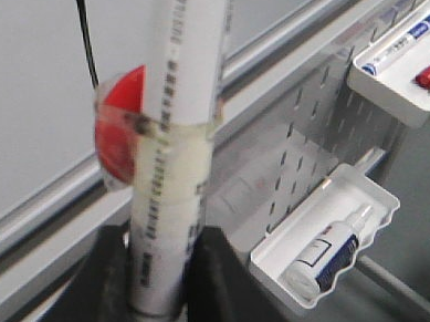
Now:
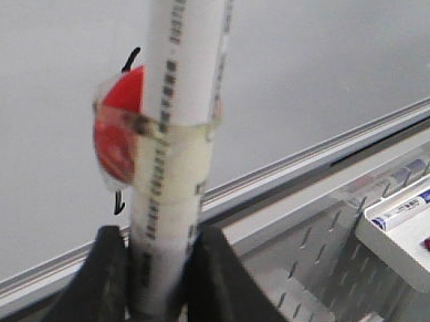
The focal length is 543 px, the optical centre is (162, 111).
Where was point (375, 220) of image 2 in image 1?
[365, 67]
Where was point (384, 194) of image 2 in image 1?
[372, 38]
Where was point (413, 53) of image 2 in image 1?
out of view
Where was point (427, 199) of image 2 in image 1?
[415, 35]
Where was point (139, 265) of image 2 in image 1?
moved
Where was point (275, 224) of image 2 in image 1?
[268, 93]
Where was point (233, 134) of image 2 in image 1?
hidden
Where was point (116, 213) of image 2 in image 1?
hidden
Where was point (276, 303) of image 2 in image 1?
[280, 162]
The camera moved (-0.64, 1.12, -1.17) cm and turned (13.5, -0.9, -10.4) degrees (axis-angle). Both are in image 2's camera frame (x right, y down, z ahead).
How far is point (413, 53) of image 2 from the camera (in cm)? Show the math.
Same point in image 1: out of view, so can't triangulate
Estimated depth ≈ 39.5 cm
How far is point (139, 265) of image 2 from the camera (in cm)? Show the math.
Same point in image 1: it moved, so can't triangulate
Estimated depth ≈ 10.3 cm
